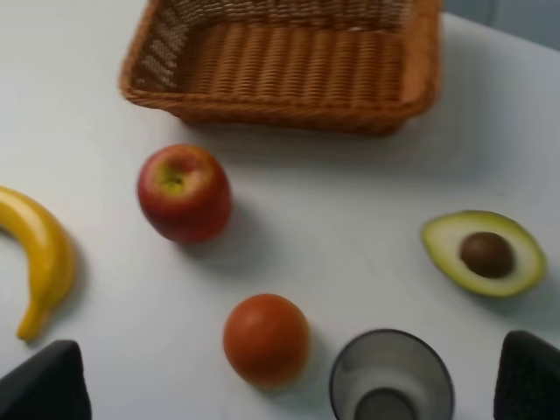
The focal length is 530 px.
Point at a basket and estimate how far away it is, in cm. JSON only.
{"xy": [280, 61], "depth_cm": 55.2}
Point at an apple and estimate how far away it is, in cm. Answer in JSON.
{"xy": [185, 193], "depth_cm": 40.5}
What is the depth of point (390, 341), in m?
0.312
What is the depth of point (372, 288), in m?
0.435
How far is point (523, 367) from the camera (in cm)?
10.8
